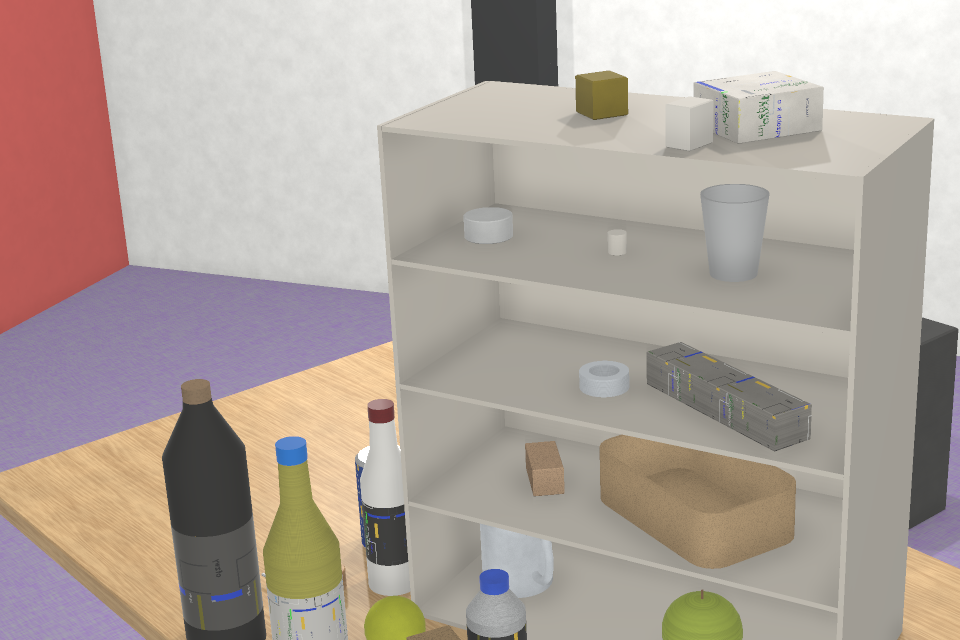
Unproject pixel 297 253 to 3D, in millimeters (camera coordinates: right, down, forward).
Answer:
(-619, -225, 5187)

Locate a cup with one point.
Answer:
(734,229)

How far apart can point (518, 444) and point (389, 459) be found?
0.166 meters

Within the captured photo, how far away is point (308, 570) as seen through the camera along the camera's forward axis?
4.884 feet

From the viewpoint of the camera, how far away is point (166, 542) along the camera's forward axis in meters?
1.924

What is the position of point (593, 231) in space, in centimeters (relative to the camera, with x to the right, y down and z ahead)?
(12.2, -9.5, 163.9)

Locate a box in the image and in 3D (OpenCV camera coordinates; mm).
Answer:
(762, 106), at (259, -196, 1403)

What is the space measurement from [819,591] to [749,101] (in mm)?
475

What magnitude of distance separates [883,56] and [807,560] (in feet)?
9.582

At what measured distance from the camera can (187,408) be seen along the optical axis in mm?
1594

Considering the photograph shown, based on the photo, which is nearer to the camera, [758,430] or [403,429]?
[758,430]

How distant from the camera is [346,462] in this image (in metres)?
2.111

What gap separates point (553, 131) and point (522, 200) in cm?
25.5

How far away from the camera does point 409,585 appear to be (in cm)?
178.4

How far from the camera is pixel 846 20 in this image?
4.183 meters

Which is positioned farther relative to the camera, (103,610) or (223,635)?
(103,610)

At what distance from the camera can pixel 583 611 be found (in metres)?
1.720

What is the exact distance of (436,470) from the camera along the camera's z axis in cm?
172.9

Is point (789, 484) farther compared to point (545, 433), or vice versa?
point (545, 433)
